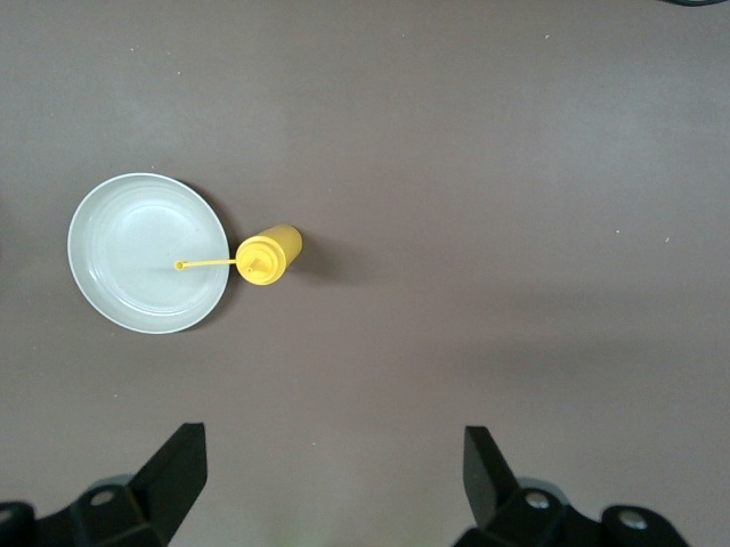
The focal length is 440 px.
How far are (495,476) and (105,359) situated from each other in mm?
614

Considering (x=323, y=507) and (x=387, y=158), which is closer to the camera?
(x=387, y=158)

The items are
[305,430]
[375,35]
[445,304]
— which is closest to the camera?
[375,35]

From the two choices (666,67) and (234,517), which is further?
(234,517)

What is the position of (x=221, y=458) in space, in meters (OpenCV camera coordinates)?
(-0.205, 0.258, 0.616)

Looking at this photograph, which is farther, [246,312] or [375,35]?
[246,312]

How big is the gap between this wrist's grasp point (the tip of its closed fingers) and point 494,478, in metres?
0.07

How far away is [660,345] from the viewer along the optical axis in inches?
22.71

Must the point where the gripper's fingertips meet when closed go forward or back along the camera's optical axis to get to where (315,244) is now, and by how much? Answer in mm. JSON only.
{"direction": "forward", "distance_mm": 391}

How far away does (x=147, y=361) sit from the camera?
58.9cm

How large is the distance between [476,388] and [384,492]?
0.20m

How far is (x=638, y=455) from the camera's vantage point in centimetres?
60.8

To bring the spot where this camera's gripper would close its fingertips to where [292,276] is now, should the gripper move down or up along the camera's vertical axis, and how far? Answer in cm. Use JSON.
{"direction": "up", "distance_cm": 5.8}

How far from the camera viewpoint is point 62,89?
0.52 m

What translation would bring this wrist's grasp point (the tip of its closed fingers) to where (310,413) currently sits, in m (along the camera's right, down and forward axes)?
(-0.067, 0.128, 0.437)

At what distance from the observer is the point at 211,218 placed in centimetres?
53.5

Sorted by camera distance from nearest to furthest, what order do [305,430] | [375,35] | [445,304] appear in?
[375,35], [445,304], [305,430]

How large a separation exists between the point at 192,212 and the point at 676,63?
60.3cm

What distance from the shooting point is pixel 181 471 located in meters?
0.13

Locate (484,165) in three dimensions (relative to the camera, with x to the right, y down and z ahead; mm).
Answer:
(141, -133, 534)

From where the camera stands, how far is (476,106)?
20.52 inches

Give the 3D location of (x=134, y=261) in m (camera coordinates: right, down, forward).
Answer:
(-0.296, -0.017, 0.556)

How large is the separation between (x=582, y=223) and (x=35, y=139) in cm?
68.0

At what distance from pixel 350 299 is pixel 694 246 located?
43.9cm

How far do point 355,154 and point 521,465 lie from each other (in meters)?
0.48

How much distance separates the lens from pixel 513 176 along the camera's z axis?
21.12 inches

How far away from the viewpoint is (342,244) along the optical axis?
554 millimetres
